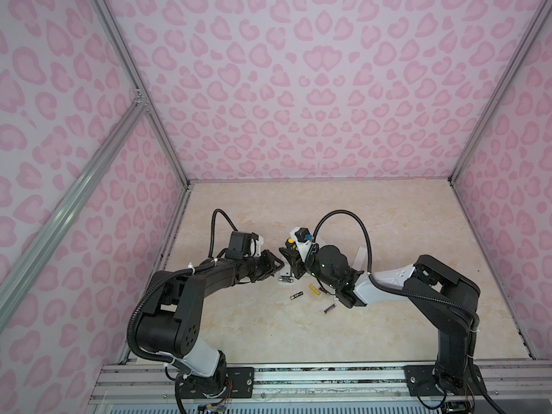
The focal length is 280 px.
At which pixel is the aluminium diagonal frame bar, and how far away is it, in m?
(19, 274), 0.525 m
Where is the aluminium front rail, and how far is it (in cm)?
(300, 385), 75.9 cm
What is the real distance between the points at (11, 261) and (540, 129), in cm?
132.9
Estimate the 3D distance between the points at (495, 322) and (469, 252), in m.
0.24
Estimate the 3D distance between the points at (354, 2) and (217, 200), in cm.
83.7
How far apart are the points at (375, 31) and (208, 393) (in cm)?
107.6
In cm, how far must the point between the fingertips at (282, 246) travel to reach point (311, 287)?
17.9
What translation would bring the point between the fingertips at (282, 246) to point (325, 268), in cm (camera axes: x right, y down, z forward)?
12.0, 3.0, -16.0
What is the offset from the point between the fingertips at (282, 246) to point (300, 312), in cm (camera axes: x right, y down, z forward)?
5.4, 20.6, 1.4
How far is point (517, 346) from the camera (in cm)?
81.4
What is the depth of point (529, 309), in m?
0.87
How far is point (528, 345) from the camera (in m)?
0.85
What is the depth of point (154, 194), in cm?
104.9
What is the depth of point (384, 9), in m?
0.80
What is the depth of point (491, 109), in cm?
99.1
